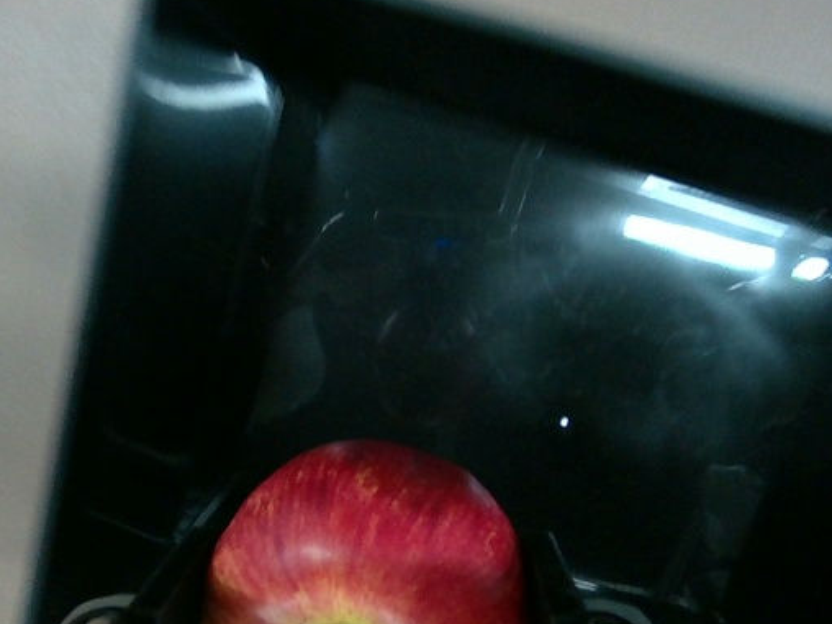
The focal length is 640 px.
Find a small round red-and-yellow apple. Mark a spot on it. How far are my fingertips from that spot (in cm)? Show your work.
Where the fingertips would meet: pixel (370, 576), depth ≈ 16.4 cm
Small round red-and-yellow apple: pixel (366, 603), depth ≈ 12.6 cm
Ahead = object depth - fingertip depth = 12.6 - 16.4 = -3.8 cm
Right of the fingertips ≈ 0.2 cm
Down from the fingertips ≈ -0.9 cm
Straight-line distance = √(ahead² + right² + down²) = √((-3.8)² + 0.2² + (-0.9)²) = 3.9 cm
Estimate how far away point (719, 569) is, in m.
0.274
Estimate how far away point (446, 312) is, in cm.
26.2
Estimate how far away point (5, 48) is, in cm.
26.1
